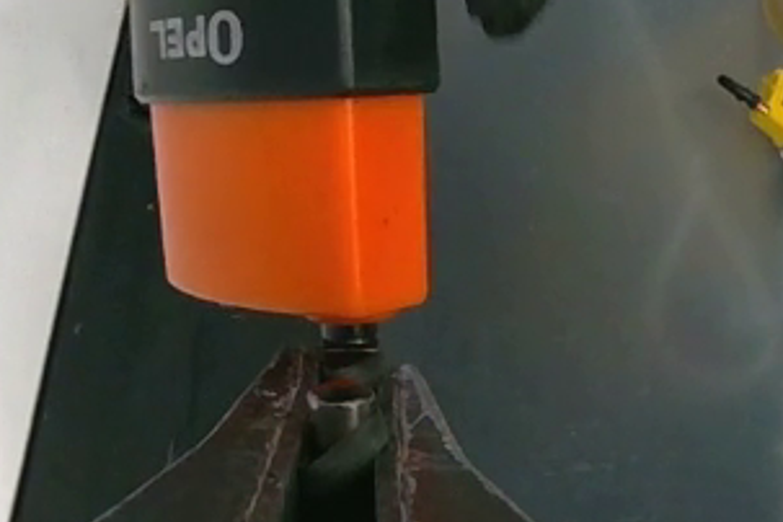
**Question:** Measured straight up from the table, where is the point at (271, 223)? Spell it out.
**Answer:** Fifteen inches

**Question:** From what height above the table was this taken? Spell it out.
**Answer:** Twenty inches

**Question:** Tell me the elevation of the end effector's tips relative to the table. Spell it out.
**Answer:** Fifteen inches

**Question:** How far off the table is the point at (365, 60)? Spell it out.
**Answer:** Sixteen inches

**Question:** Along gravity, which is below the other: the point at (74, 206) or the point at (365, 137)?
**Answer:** The point at (74, 206)

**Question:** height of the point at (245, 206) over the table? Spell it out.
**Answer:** Fifteen inches

